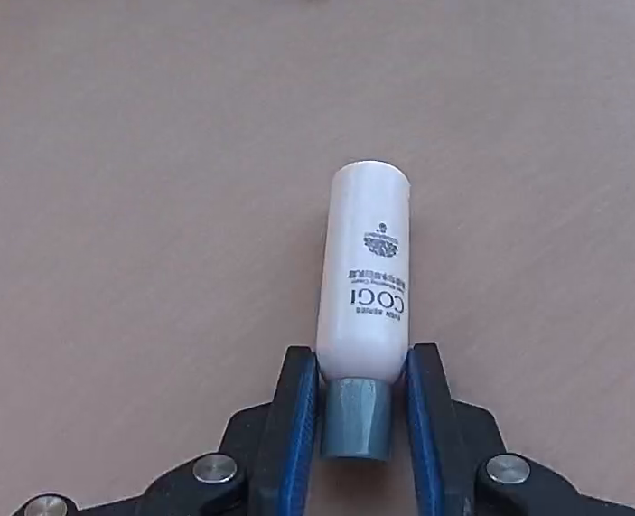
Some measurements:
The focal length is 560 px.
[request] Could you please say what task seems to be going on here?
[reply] The gripper seems to be picking up or placing a small cosmetic bottle.
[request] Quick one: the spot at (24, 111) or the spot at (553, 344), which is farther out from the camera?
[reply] the spot at (24, 111)
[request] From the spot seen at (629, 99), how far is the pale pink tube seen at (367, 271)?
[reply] 9.9cm
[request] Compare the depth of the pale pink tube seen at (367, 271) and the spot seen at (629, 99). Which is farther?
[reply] the spot seen at (629, 99)
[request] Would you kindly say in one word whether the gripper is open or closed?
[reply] Open
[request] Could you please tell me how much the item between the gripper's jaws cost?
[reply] I'm sorry, but I can't tell its price from the photo.
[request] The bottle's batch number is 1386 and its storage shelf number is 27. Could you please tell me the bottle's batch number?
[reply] The batch number is 1386.
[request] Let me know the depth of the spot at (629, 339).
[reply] 11.1cm
